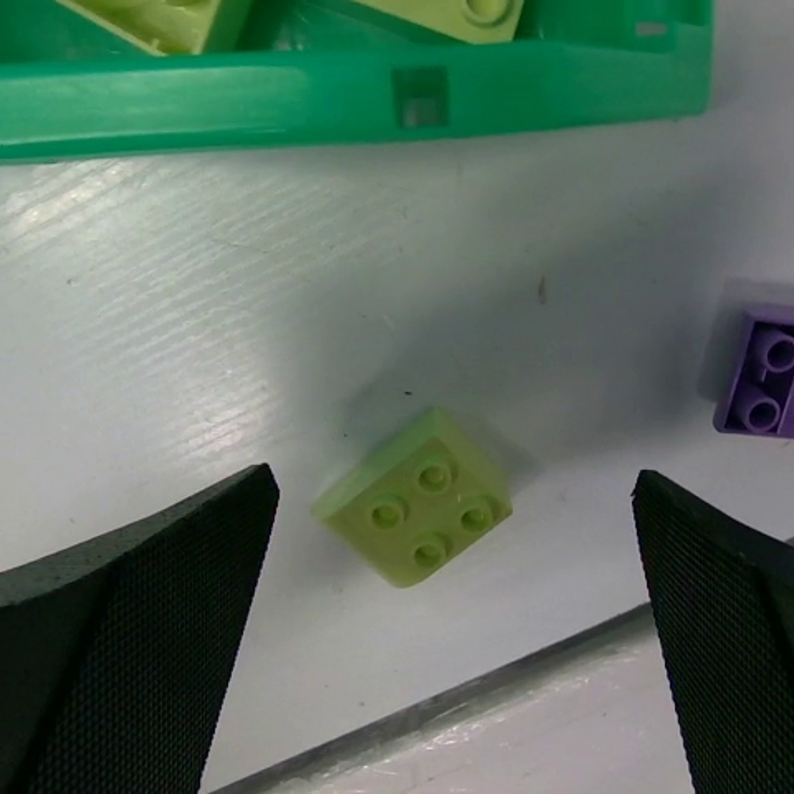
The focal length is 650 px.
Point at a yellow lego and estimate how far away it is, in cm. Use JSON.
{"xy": [419, 518], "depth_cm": 16.9}
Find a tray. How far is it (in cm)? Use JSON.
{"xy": [282, 101], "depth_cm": 7.6}
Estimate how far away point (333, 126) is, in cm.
7.9
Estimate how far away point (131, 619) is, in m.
0.090
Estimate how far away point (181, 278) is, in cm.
16.0
